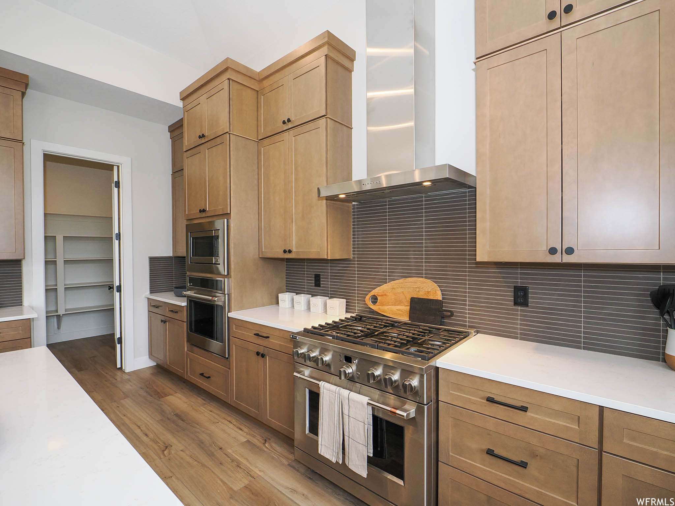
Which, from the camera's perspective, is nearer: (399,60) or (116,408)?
(399,60)

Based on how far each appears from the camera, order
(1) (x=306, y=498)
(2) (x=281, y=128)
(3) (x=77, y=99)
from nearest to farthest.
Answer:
(1) (x=306, y=498)
(2) (x=281, y=128)
(3) (x=77, y=99)

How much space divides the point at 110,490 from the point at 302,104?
2506 mm

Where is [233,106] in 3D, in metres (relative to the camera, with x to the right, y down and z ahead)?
(-0.88, -1.24, 2.83)

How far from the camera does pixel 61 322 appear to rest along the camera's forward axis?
5020 mm

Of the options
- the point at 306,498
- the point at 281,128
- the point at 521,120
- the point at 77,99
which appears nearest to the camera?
the point at 521,120

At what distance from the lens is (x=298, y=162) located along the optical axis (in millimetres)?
2641

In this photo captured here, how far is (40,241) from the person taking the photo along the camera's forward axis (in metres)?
3.24

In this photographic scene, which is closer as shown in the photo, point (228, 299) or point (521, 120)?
point (521, 120)

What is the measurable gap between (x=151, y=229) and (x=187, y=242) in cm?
100

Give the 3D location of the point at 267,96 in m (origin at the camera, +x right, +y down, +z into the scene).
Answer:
(-0.61, -1.36, 2.91)

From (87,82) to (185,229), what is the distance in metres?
1.56

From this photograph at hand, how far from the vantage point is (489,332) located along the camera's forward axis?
206 cm

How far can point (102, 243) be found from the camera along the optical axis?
18.0 feet

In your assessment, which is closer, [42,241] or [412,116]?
[412,116]

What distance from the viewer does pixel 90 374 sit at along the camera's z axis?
3.74 m

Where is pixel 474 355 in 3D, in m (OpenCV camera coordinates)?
(0.68, 0.51, 1.67)

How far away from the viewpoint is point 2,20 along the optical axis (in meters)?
2.60

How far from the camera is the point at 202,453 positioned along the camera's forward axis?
2316 millimetres

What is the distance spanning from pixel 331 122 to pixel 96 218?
4.79m

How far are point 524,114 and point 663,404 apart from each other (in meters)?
1.27

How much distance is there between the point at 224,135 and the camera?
9.34ft

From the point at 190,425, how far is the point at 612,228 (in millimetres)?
3053
